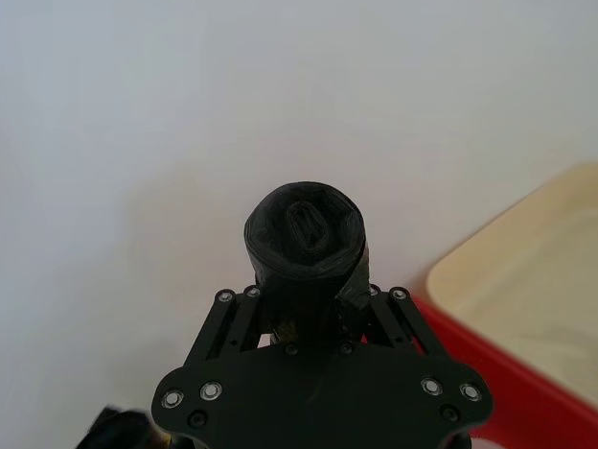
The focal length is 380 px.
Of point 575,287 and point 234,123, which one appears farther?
point 575,287

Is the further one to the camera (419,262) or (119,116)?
(419,262)

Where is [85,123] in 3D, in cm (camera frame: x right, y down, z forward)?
(-12.8, -6.1, 22.4)

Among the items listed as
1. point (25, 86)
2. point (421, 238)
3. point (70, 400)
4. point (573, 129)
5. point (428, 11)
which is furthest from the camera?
point (573, 129)

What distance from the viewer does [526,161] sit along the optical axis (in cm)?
48.4

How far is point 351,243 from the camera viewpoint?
0.414ft

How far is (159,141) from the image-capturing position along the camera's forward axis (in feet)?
0.808

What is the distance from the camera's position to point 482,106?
40.6 cm

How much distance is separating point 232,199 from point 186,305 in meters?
0.086

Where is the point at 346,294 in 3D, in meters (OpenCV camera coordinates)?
(0.017, 0.024, 0.132)

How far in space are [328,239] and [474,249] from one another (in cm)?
39.3

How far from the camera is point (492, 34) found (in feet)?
1.216

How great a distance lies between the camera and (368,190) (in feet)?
1.162

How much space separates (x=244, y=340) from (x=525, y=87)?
45.2 cm

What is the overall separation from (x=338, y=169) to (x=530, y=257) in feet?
1.183

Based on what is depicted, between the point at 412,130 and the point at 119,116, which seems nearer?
the point at 119,116

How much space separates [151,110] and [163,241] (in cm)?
8.6

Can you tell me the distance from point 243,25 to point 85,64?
10.3 cm

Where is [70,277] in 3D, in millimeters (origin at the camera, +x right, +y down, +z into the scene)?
(-142, 33, 231)

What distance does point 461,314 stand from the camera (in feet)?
1.490

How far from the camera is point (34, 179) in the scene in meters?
0.217

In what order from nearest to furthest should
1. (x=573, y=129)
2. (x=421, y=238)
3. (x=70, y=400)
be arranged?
1. (x=70, y=400)
2. (x=421, y=238)
3. (x=573, y=129)

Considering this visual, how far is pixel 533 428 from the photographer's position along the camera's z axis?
28.6 centimetres
